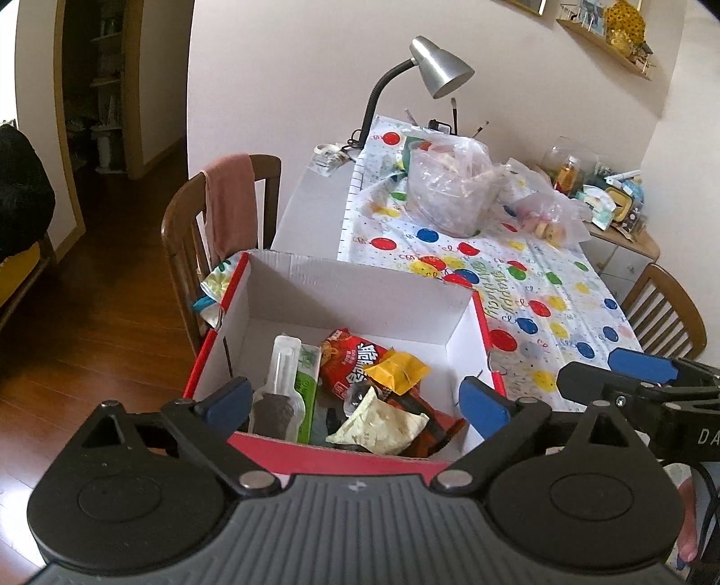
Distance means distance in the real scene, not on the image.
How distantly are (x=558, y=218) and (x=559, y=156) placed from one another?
16.40 inches

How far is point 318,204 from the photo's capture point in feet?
2.249

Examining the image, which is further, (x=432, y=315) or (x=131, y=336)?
(x=131, y=336)

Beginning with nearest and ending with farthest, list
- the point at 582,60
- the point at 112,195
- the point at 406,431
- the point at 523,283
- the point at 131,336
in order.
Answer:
the point at 406,431 → the point at 523,283 → the point at 582,60 → the point at 131,336 → the point at 112,195

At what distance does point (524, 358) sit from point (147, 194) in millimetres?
2429

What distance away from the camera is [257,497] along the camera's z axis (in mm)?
54

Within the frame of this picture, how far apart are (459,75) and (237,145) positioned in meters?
0.752

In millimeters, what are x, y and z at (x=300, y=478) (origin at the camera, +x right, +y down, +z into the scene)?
(-11, 36, 60)

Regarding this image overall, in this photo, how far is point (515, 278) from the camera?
61.9 centimetres

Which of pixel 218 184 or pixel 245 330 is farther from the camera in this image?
pixel 218 184

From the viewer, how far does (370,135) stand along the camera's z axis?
2.880ft

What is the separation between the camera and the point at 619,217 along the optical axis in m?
1.010

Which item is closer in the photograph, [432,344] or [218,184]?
[432,344]

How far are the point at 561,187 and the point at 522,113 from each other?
292mm

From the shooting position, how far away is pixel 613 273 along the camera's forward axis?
3.292ft

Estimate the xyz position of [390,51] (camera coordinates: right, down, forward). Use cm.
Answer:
(10.4, -75.8, 82.5)

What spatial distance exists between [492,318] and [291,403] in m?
0.365

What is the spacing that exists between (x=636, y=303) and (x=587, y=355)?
913 mm

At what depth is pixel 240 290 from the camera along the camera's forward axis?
0.341m

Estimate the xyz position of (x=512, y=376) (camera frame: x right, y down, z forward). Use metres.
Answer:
(0.223, 0.110, 0.438)

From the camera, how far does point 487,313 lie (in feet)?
1.723

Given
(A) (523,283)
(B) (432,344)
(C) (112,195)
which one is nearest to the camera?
(B) (432,344)

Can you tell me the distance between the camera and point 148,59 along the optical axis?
160.9 centimetres
